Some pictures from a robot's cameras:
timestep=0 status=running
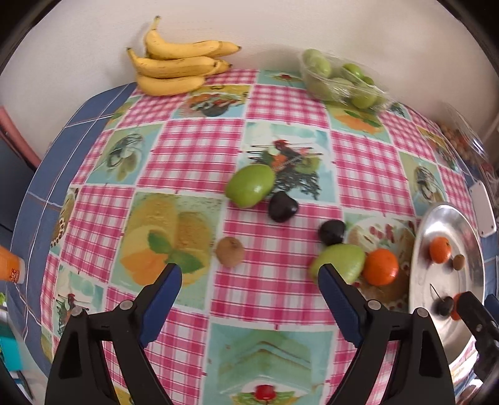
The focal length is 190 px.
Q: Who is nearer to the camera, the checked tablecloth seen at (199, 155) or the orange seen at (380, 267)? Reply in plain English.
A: Comparing how far the checked tablecloth seen at (199, 155) and the orange seen at (380, 267) are from the camera, the nearer is the orange.
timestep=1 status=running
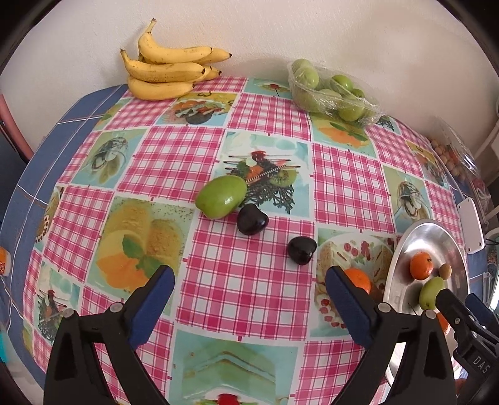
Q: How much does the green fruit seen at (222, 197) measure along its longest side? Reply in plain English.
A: Judging from the image, the green fruit seen at (222, 197) is about 5.1 centimeters long.
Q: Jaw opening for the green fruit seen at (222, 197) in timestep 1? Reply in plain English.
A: The true width of the green fruit seen at (222, 197) in timestep 1 is 3.7 centimeters.
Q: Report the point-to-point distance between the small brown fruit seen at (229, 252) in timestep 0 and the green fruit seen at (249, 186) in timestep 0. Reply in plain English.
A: The Euclidean distance from the small brown fruit seen at (229, 252) in timestep 0 to the green fruit seen at (249, 186) in timestep 0 measures 6.2 centimeters.
